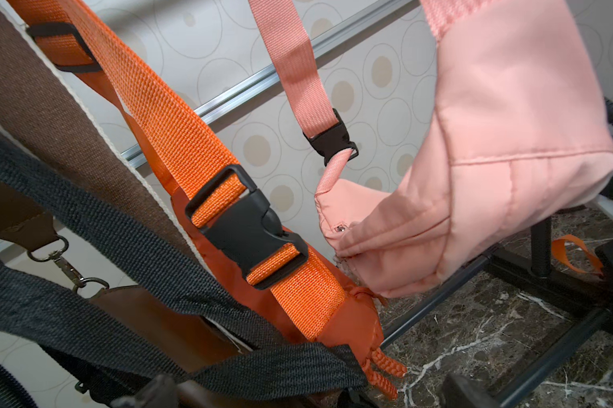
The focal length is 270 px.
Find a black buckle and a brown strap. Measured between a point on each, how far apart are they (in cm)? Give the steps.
Black buckle: pixel (246, 232), depth ≈ 14.1 cm
Brown strap: pixel (41, 104), depth ≈ 12.0 cm
Difference in the image plane ≈ 10.2 cm
Depth difference = 14.1 - 12.0 = 2.1 cm
Total distance = √(difference in the image plane² + depth difference²) = √(10.2² + 2.1²) = 10.4 cm
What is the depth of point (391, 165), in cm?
70.5
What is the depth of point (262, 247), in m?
0.145
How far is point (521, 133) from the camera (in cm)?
9.4
